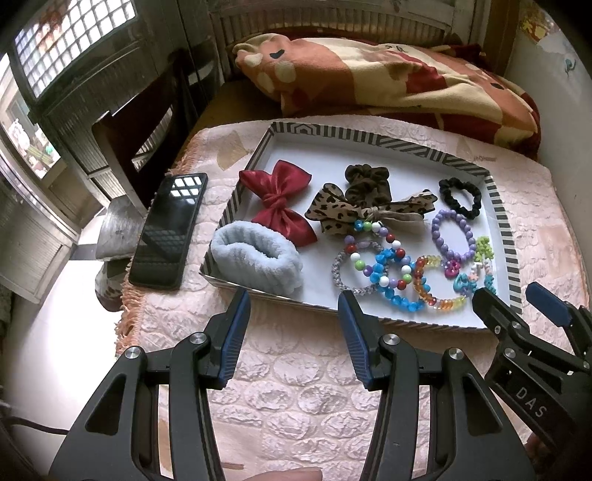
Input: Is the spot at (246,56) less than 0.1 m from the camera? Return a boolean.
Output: false
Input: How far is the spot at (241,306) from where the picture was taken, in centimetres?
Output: 10.3 cm
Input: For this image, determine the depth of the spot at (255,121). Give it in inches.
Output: 12.2 in
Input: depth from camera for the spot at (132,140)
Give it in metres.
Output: 0.282 m
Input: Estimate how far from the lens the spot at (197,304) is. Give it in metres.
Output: 0.203 m
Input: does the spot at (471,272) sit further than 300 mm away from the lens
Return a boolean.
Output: false
